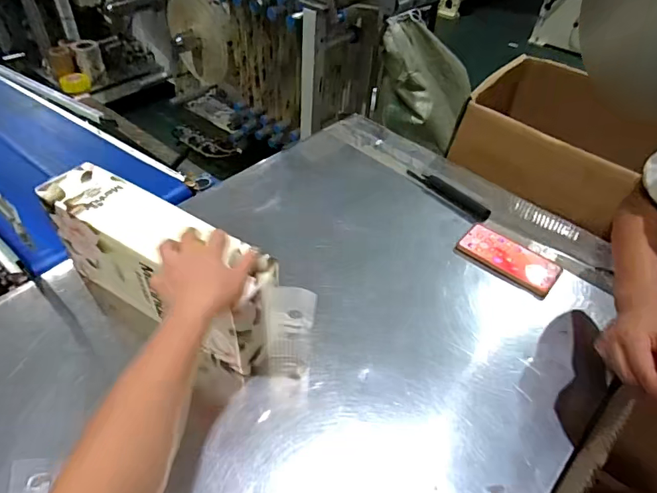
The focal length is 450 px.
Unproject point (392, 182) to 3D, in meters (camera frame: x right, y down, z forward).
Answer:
(0.121, -0.122, 0.851)

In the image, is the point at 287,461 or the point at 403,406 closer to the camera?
the point at 287,461

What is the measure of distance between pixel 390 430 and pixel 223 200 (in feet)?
1.628

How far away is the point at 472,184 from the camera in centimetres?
93.1

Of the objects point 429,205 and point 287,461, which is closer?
point 287,461

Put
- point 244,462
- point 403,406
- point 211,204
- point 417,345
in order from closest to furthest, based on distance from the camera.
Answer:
1. point 244,462
2. point 403,406
3. point 417,345
4. point 211,204

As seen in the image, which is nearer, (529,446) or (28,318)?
(529,446)

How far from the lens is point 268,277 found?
0.520m

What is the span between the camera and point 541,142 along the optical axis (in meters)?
0.829

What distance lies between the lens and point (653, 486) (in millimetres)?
601

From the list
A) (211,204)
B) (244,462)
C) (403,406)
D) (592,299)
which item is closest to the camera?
(244,462)

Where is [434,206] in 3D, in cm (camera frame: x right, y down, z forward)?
(19.6, -7.4, 83.3)

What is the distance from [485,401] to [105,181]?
1.939 ft

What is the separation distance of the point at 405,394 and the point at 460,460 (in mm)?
101

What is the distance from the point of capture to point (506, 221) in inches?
35.41

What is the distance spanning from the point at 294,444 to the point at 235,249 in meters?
0.248

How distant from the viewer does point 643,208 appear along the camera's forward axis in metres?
0.621

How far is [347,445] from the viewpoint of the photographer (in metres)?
0.540

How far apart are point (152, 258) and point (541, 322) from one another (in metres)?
0.561

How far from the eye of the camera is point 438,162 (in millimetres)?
945

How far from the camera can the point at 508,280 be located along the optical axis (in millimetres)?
735

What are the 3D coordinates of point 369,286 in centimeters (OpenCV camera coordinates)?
(6.6, 6.5, 71.3)

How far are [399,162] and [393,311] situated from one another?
0.374 m
